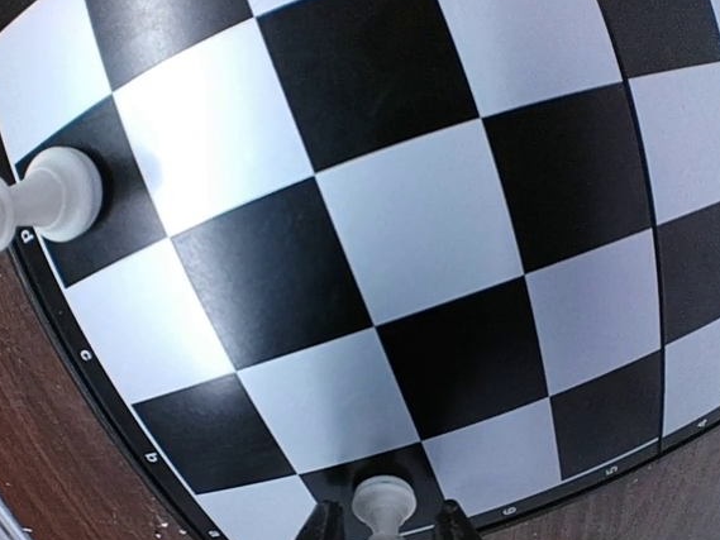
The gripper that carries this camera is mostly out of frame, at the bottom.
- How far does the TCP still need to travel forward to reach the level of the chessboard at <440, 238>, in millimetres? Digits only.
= 13
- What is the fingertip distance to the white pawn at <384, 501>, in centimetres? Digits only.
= 0.4
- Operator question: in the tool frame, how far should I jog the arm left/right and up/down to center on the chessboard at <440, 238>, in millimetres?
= right 9, then up 64
